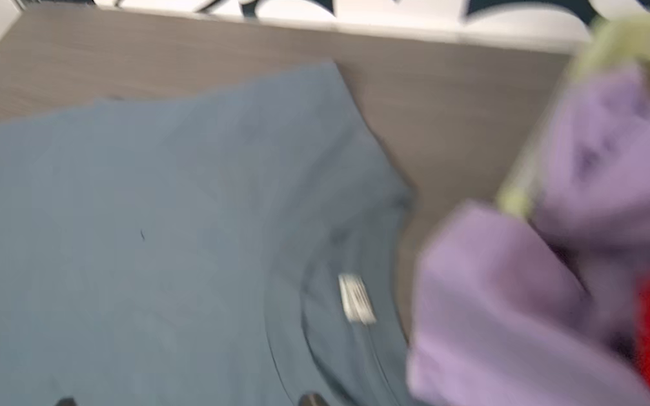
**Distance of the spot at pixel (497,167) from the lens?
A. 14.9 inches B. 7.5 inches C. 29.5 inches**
A.

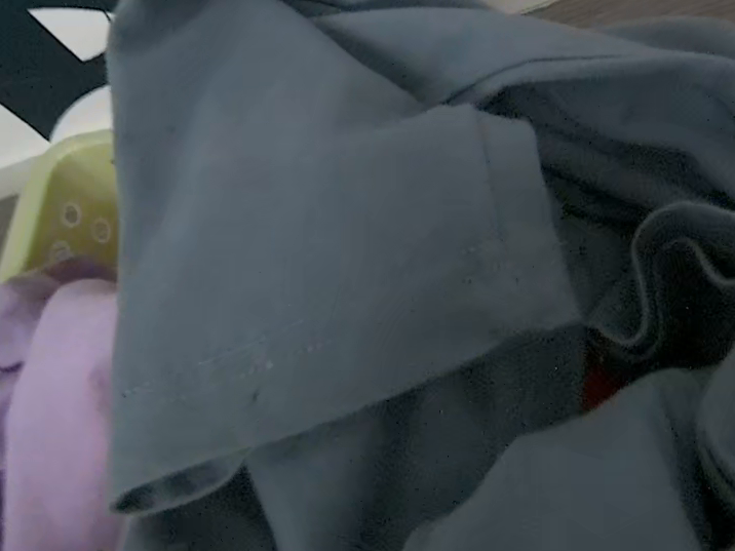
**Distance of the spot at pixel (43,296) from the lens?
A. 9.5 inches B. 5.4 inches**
A.

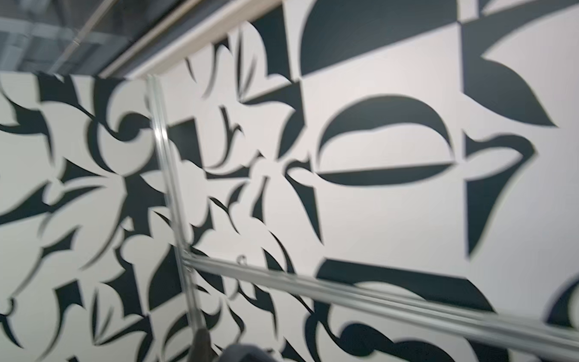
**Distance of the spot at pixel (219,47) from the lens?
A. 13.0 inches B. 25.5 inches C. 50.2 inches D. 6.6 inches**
B.

